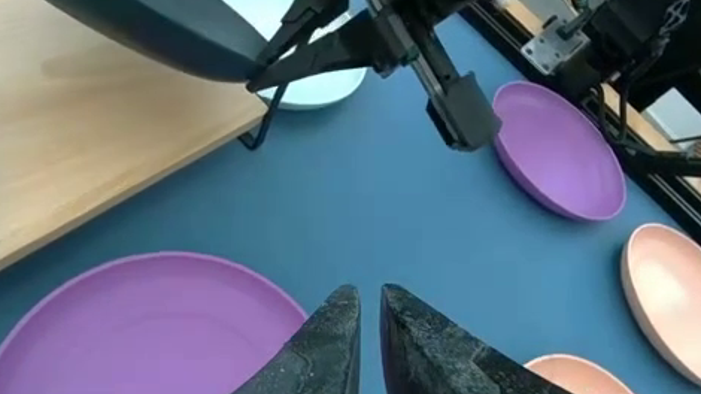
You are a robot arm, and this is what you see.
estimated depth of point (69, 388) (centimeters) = 24
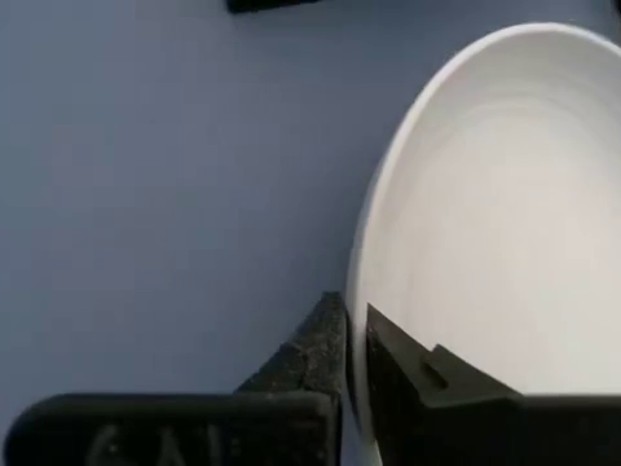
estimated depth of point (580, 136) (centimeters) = 16
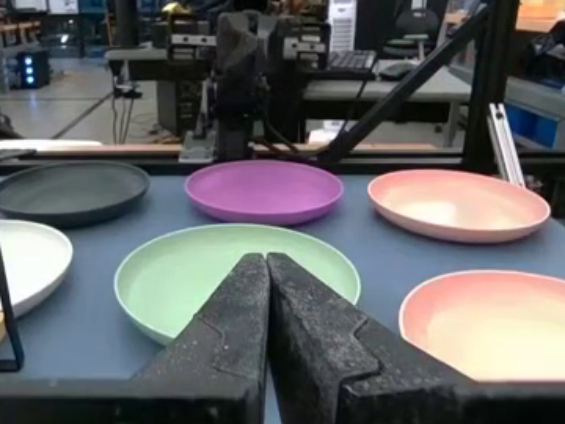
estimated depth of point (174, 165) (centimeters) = 73
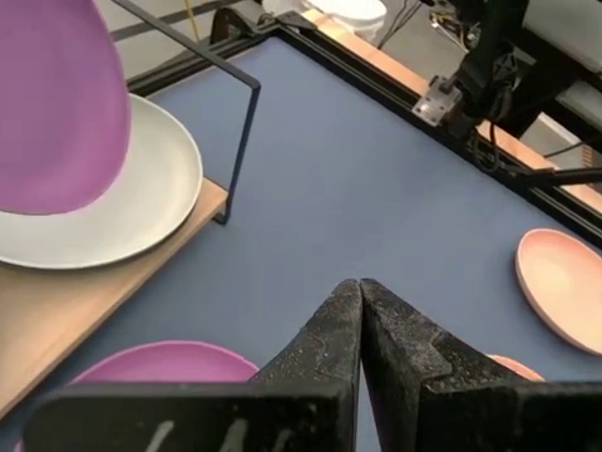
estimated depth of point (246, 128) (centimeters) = 35
